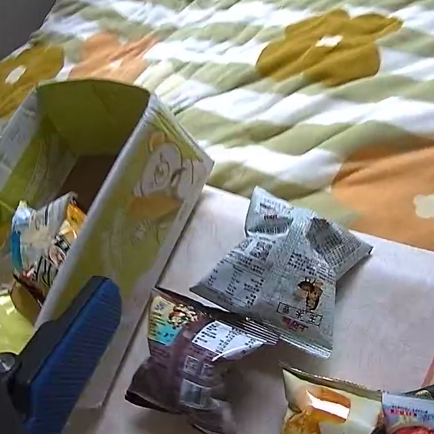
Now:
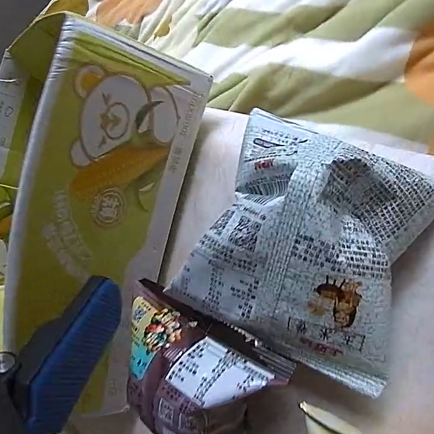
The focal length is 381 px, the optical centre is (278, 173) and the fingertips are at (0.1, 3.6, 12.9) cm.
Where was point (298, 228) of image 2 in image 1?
[293, 249]
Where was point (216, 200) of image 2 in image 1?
[208, 243]
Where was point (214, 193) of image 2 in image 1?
[206, 239]
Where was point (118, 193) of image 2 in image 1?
[148, 223]
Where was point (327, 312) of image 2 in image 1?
[302, 299]
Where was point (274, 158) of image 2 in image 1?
[276, 214]
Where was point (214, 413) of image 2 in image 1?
[226, 364]
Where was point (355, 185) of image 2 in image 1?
[320, 233]
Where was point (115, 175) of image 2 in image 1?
[150, 210]
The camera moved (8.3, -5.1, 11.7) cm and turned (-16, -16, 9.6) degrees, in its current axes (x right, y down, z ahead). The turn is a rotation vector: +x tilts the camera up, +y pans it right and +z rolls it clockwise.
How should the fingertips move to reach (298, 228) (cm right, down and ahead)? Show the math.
Match in image 1: (293, 249)
Lens distortion: small
Corrected for the turn = (293, 249) rotated by (16, 16, -9.6) degrees = (407, 130)
Parallax in x = 407 - 298 = 109 px
Pixels from centre = 407 - 278 = 129 px
Depth = (focal length * move right - pixels from centre * move ahead) / parallax = (381 * 8.3 - 129 * 11.7) / 109 = (3162.3 - 1509.3) / 109 = 1653 / 109 = 15.2 cm
Right of the camera = (x - centre x) * depth / focal length = (298 - 278) * 15.2 / 381 = 0.8 cm
Down from the camera = (y - centre y) * depth / focal length = (228 - 173) * 15.2 / 381 = 2.2 cm
From the fingertips = (right, down, depth) - fingertips = (0.8, 2.2, 15.2) - (0.1, 3.6, 12.9) = (0.7, -1.4, 2.3) cm
Would the fingertips close on that exact spot? no
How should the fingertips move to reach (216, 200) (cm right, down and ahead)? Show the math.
Match in image 1: (208, 243)
Lens distortion: small
Corrected for the turn = (208, 243) rotated by (16, 16, -9.6) degrees = (319, 137)
Parallax in x = 319 - 216 = 103 px
Pixels from centre = 319 - 278 = 41 px
Depth = (focal length * move right - pixels from centre * move ahead) / parallax = (381 * 8.3 - 41 * 11.7) / 103 = (3162.3 - 479.7) / 103 = 2682.6 / 103 = 26.0 cm
Right of the camera = (x - centre x) * depth / focal length = (216 - 278) * 26.0 / 381 = -4.2 cm
Down from the camera = (y - centre y) * depth / focal length = (200 - 173) * 26.0 / 381 = 1.8 cm
From the fingertips = (right, down, depth) - fingertips = (-4.2, 1.8, 26.0) - (0.1, 3.6, 12.9) = (-4.3, -1.8, 13.1) cm
Would the fingertips close on that exact spot? no
